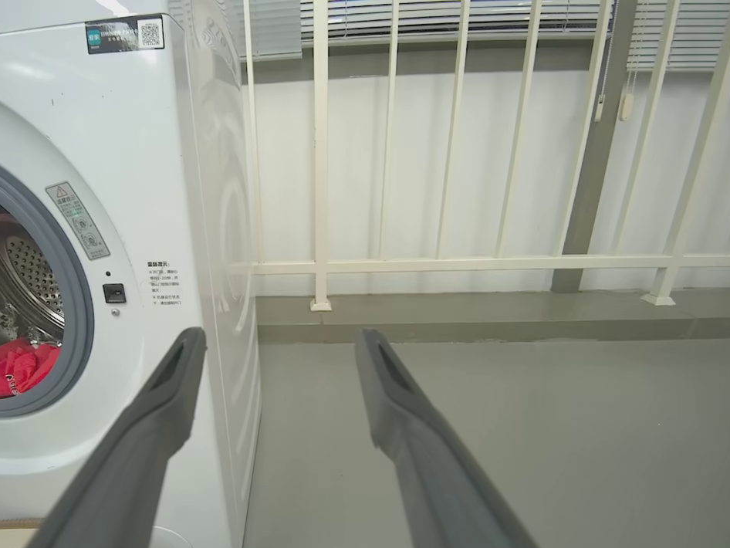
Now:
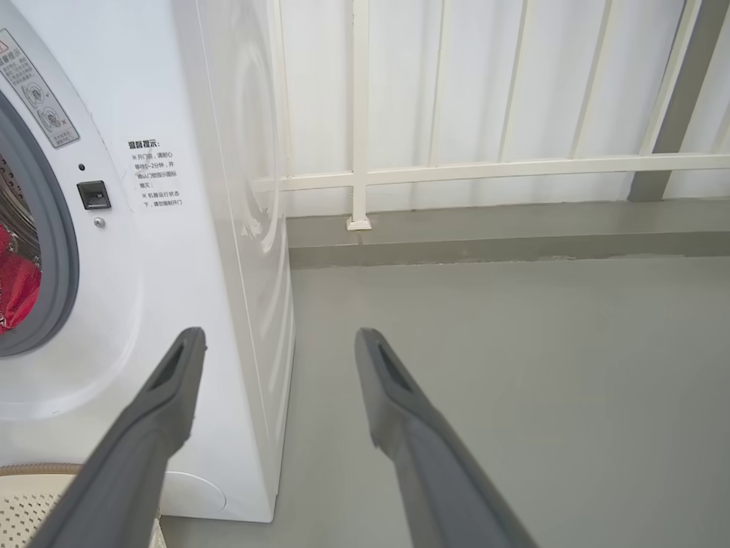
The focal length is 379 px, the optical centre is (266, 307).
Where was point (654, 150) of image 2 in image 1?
[563, 251]
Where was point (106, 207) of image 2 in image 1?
[122, 301]
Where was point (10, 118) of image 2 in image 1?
[59, 237]
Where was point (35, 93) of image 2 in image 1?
[82, 223]
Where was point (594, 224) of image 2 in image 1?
[520, 312]
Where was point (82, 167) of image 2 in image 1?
[108, 273]
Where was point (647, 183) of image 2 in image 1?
[564, 278]
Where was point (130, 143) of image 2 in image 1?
[148, 263]
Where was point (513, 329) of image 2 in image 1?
[452, 403]
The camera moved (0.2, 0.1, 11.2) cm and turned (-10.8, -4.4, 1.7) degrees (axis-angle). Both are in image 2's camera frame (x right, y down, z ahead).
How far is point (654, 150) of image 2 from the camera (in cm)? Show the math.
In image 1: (563, 251)
Lens distortion: too large to triangulate
Estimated depth: about 104.9 cm
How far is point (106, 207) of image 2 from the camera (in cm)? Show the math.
In image 1: (122, 301)
Lens distortion: small
With the camera's turn undone = (122, 301) rotated by (10.8, 4.4, -1.7) degrees = (151, 233)
Disparity in x = 151 - 106 = 45 px
Pixels from centre = 151 - 266 = -115 px
Depth = (focal length * move right - pixels from centre * move ahead) / disparity = (379 * 0.2 - (-115) * 11.2) / 45 = (75.8 - (-1288)) / 45 = 1363.8 / 45 = 30.3 cm
